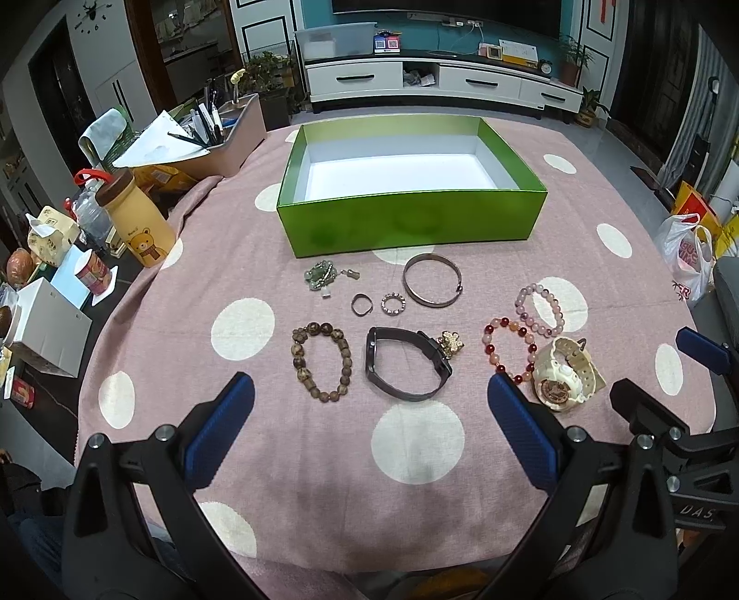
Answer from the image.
- depth reading for the point at column 126, row 275 (inches): 12.8
- depth reading for the empty green box at column 407, row 226 (inches): 11.0
- depth reading for the cream watch at column 562, row 374 (inches): 6.9
- depth reading for the green charm at column 321, row 273 (inches): 11.3
- depth reading for the gold flower brooch at column 449, row 344 (inches): 8.9
- depth reading for the point at column 555, row 372 (inches): 7.1
- the yellow bear bottle at column 138, row 226 camera range (inches): 10.8
